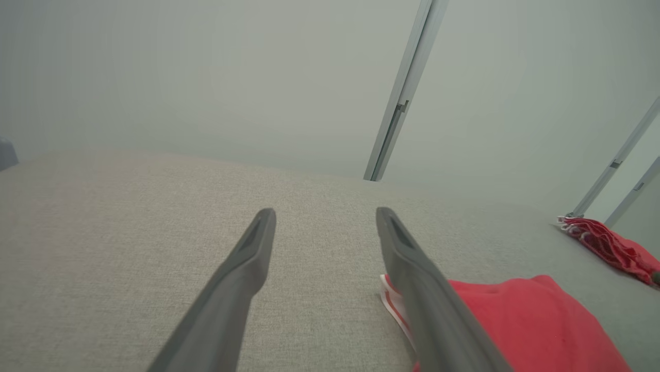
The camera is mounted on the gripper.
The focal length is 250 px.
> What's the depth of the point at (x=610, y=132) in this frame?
0.860 metres
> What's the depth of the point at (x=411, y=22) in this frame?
0.611 metres
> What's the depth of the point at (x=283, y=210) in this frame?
0.320 metres
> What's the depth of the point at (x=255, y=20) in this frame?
0.549 metres
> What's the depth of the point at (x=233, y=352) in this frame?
0.064 metres
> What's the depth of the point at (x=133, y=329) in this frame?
0.165 metres
